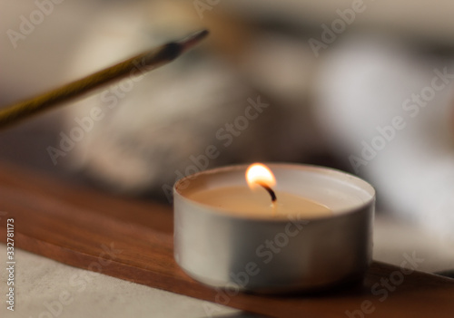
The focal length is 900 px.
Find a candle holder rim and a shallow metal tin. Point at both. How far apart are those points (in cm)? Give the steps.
Candle holder rim: pixel (275, 218), depth ≈ 16.6 cm
Shallow metal tin: pixel (276, 238), depth ≈ 16.7 cm
Difference across the image ≈ 0.4 cm
Depth difference = 16.7 − 16.6 = 0.1 cm
Straight-line distance = √(difference across the image² + depth difference²) = √(0.4² + 0.1²) = 0.4 cm
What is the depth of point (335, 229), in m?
0.169
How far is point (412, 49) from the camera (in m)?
0.248
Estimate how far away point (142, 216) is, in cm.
22.3
